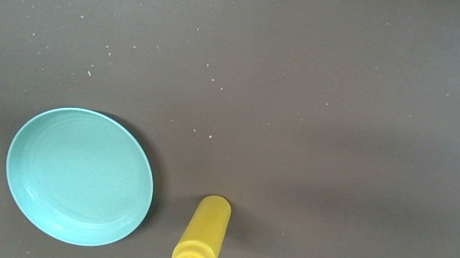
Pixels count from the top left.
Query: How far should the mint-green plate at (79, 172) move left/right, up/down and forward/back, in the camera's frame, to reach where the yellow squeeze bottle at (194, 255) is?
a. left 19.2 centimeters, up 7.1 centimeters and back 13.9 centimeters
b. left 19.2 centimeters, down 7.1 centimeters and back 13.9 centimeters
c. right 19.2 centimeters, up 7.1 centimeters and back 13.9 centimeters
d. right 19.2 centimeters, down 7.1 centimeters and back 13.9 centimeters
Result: d.
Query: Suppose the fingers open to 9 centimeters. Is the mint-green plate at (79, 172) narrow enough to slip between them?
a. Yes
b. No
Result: b.
